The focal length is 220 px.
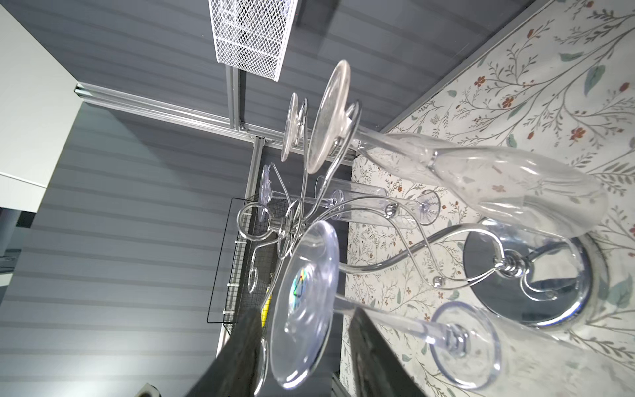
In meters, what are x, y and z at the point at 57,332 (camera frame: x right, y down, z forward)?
(-0.654, 0.344, 0.584)

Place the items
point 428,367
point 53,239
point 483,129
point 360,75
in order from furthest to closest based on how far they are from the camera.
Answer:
point 53,239 > point 360,75 > point 428,367 > point 483,129

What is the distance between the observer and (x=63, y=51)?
0.576 meters

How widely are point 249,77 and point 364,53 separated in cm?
29.5

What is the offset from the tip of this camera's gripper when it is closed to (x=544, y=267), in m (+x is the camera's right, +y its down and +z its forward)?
(0.282, 0.031, 0.167)

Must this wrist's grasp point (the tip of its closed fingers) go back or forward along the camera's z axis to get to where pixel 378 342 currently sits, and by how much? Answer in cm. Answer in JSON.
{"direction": "back", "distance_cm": 2.1}

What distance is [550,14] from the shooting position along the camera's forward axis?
0.312m

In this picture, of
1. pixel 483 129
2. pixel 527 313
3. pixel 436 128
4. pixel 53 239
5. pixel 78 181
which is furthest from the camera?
pixel 78 181

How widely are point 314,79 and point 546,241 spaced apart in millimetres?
517

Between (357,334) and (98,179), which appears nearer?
(357,334)

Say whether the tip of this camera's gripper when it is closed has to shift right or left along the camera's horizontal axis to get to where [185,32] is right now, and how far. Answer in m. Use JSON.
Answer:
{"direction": "left", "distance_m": 0.262}

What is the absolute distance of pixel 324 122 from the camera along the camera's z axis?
144 millimetres

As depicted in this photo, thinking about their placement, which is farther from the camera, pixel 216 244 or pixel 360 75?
pixel 216 244

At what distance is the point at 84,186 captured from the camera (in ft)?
2.185

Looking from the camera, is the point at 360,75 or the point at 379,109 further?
the point at 379,109

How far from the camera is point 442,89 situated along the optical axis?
19.38 inches

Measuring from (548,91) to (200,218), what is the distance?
0.831 metres

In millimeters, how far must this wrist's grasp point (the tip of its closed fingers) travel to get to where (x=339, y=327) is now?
799

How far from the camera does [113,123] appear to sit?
723 mm

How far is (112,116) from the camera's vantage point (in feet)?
2.385

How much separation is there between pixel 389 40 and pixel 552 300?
46.0 centimetres

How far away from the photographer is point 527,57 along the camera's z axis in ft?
1.089

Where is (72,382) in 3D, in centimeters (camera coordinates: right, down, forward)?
(-60.5, 45.9, 57.4)

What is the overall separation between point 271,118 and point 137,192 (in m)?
0.481

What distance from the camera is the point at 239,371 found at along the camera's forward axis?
61 millimetres

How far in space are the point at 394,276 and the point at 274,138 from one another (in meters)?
0.589

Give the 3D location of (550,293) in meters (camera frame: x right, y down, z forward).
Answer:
(0.279, 0.107, 0.253)
